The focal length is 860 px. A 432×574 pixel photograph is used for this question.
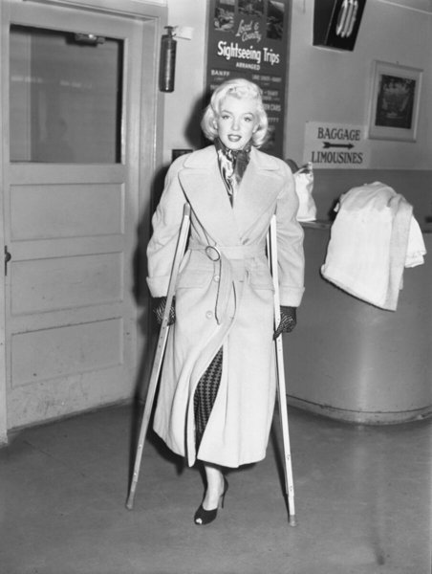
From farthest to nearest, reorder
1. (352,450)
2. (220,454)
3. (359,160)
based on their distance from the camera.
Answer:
(359,160) > (352,450) > (220,454)

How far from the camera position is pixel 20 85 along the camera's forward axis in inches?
268

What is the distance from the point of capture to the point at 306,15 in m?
6.09

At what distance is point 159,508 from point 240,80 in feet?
6.40

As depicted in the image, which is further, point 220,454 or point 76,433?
point 76,433

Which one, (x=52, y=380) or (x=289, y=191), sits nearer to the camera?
(x=289, y=191)

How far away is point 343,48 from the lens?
250 inches

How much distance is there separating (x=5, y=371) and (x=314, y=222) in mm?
2096

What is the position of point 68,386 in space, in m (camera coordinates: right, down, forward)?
(-0.89, 0.60, 5.19)

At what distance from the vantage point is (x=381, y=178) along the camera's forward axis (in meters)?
6.90

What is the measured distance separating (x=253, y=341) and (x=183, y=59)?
7.69 feet

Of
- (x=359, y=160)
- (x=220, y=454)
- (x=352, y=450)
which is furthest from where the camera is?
(x=359, y=160)

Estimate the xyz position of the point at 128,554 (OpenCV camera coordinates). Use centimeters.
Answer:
(-36, 109, 351)

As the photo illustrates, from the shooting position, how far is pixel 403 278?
512 centimetres

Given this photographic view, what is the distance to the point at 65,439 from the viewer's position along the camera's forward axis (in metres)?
4.84

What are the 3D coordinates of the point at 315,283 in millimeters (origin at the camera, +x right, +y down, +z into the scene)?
(616, -21, 5289)

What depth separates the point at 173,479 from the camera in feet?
14.1

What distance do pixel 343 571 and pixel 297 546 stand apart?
26 centimetres

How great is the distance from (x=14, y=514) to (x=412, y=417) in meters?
2.57

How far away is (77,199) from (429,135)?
359cm

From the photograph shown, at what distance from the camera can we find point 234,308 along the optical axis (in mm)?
3623

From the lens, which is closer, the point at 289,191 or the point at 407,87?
the point at 289,191

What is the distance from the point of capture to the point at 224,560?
11.4ft
